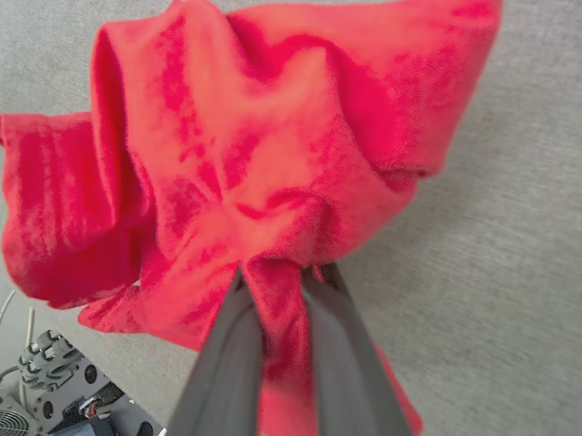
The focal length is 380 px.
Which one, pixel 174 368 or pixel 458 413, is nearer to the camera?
pixel 458 413

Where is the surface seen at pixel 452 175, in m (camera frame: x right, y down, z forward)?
(0.063, -0.017, 0.150)

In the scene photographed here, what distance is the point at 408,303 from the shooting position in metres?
0.15

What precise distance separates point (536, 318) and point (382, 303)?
0.06 m

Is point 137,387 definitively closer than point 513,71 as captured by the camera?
No

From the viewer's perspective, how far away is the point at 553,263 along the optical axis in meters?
0.13

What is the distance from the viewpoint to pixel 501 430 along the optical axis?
5.44 inches

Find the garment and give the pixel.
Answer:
(269, 147)

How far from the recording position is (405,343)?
154 mm

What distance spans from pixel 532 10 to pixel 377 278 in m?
0.12

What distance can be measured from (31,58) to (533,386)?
0.39 metres

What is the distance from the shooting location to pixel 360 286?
0.536ft

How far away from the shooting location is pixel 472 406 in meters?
0.14

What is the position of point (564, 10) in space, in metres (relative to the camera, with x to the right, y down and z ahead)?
(0.103, -0.079, 0.139)

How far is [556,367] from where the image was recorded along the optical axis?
13.1 centimetres

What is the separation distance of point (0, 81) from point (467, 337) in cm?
39.8

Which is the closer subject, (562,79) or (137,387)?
(562,79)

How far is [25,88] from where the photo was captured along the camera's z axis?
294mm
